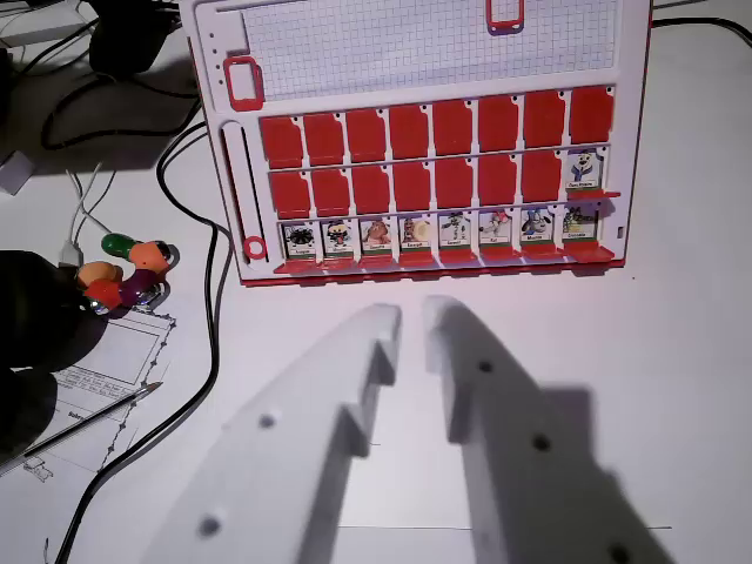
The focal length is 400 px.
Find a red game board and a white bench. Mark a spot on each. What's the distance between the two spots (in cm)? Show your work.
Red game board: pixel (423, 153), depth ~ 29.6 cm
White bench: pixel (695, 353), depth ~ 28.7 cm
Offset across the image ~ 23.8 cm
Depth offset = 29.6 - 28.7 = 0.9 cm
Distance = sqrt(offset across the image**2 + depth offset**2) = sqrt(23.8**2 + 0.9**2) = 23.8 cm
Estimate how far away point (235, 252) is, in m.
0.33
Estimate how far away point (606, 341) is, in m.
0.30
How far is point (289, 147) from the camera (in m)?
0.30
